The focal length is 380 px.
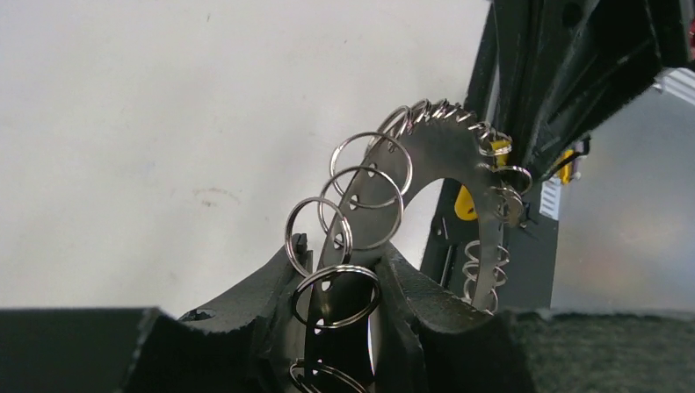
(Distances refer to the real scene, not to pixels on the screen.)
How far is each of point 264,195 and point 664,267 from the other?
537 mm

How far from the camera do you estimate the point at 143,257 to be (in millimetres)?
350

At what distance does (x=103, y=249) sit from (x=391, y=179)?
310 millimetres

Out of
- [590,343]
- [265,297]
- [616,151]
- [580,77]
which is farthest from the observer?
[616,151]

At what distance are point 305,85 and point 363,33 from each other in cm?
13.0

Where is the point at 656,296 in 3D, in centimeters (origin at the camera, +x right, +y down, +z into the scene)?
(40.1, 13.0, 48.9)

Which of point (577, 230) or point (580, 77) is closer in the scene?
point (580, 77)

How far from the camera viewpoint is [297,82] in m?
0.468

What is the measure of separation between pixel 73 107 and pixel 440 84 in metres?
0.439

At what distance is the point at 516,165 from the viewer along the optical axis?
18.2cm

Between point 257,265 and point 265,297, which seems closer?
point 265,297

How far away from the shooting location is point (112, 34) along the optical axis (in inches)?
16.78

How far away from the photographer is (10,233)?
32.9cm

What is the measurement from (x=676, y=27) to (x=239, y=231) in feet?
1.148

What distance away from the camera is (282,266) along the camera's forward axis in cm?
10.7

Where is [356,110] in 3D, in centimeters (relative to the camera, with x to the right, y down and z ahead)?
(1.1, -10.6, 47.6)

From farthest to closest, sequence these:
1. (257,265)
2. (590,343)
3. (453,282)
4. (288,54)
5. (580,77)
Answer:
(288,54) > (453,282) > (257,265) > (580,77) > (590,343)

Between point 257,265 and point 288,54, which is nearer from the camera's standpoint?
point 257,265

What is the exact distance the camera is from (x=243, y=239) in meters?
0.381

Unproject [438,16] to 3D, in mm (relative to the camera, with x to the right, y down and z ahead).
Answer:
(140, -276, 582)

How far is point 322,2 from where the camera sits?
0.529 meters

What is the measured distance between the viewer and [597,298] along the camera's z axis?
465 millimetres

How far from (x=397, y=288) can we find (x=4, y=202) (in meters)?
0.403
